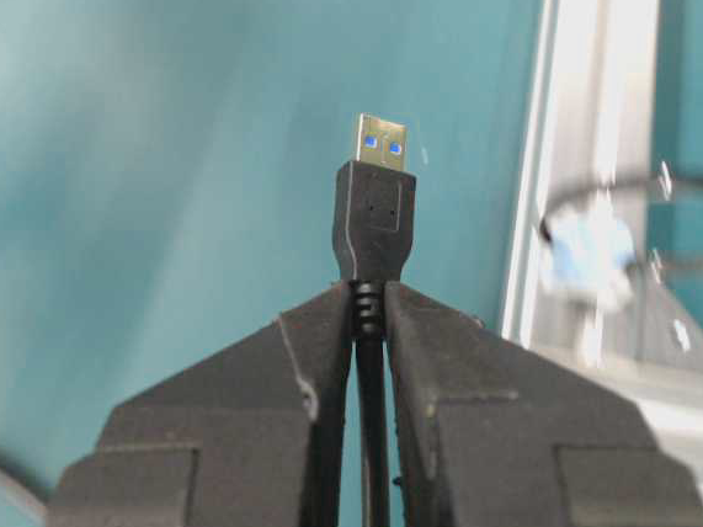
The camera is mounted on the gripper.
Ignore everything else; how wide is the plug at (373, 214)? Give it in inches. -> 0.6 inches.
